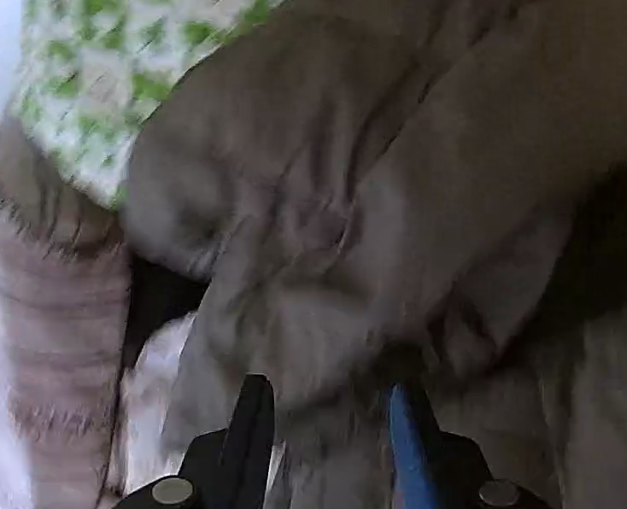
Seen from the camera, the surface at (67,309) lies at a depth of four hundred ninety-four millimetres.
In the real scene, the surface at (455,8) and the surface at (486,502) are separated by one hundred thirty-four millimetres, point to point.
The scene depth at the surface at (325,88) is one hundred fifty-six millimetres.
The distance from the camera to the surface at (70,143) is three hundred fifty-eight millimetres.
In the depth comparison of the surface at (455,8) and the surface at (486,502), the closer one is the surface at (486,502).
